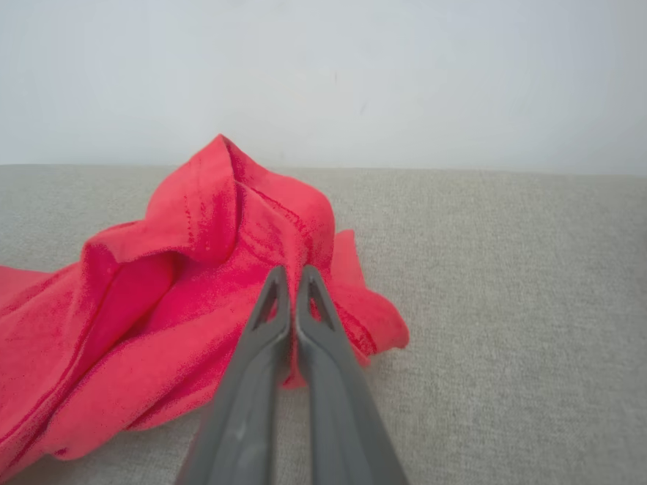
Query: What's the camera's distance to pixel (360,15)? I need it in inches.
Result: 14 in
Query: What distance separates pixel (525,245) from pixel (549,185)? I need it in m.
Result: 0.08 m
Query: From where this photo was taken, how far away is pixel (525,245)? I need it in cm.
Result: 22 cm
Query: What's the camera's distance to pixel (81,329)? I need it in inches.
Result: 5 in
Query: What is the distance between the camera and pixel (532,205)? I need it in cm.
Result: 25 cm
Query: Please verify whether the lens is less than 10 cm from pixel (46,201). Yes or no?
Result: no
